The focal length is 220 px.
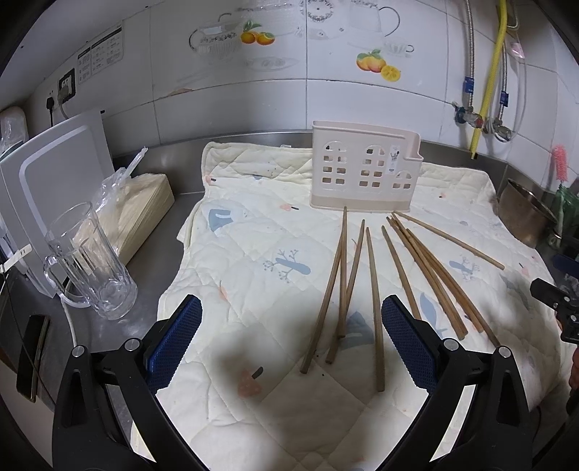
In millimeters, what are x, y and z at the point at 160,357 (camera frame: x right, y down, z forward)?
(-48, 45, 62)

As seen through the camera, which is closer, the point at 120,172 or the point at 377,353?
the point at 377,353

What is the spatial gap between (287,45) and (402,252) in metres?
0.42

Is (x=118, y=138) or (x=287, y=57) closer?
(x=287, y=57)

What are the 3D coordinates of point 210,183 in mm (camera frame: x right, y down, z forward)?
(-163, -102, 421)

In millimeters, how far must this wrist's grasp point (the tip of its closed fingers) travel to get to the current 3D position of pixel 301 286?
126

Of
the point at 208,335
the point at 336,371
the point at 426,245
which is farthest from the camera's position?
the point at 426,245

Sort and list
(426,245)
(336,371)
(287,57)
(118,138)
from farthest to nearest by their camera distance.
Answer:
1. (118,138)
2. (287,57)
3. (426,245)
4. (336,371)

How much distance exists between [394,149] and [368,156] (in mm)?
45

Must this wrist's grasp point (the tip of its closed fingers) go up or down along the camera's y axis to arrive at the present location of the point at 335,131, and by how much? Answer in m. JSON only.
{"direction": "up", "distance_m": 0.186}

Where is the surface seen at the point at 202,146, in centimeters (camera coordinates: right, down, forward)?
(-18.3, -17.8, 40.6)

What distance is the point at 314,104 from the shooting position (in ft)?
1.28

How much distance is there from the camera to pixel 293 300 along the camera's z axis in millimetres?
238

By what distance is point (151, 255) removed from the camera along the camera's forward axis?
0.31m

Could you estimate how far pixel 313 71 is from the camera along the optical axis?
0.35 metres

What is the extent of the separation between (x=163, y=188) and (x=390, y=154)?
1.384 feet

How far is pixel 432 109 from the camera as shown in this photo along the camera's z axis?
1.245 feet

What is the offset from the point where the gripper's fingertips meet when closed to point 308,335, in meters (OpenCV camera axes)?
(0.017, 0.065, 0.073)

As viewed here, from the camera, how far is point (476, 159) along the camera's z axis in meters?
0.42

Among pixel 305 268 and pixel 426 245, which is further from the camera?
pixel 426 245

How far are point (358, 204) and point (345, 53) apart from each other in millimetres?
305

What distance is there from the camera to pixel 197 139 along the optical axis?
401 millimetres

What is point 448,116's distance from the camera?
38.4 centimetres

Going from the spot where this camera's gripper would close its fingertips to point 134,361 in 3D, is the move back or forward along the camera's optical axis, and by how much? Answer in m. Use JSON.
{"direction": "back", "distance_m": 0.078}

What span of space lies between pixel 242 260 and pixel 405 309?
23.1cm

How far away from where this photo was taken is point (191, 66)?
32.0 cm

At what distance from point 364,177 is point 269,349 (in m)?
0.29
